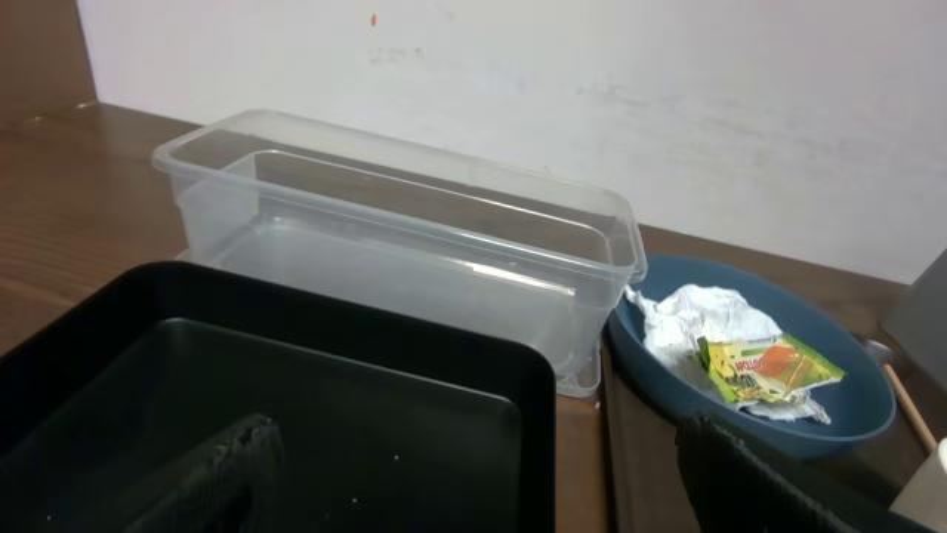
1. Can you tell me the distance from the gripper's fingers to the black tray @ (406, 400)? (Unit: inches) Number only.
8.6
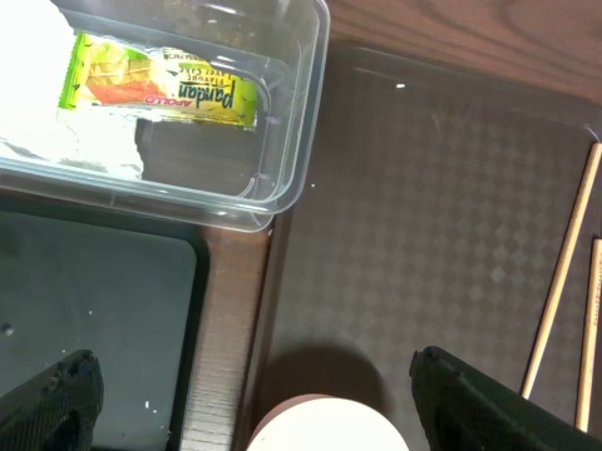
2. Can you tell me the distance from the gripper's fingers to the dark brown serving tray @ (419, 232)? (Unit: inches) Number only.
10.8
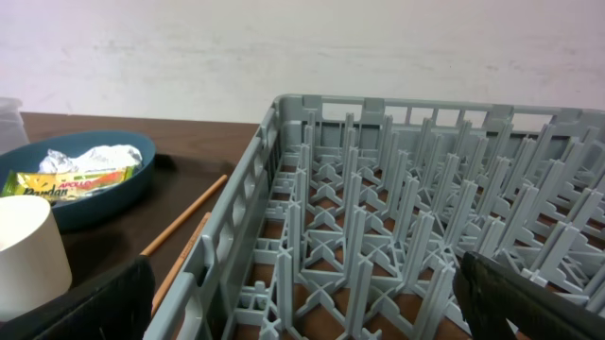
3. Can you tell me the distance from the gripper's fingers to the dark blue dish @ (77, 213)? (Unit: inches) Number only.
12.9
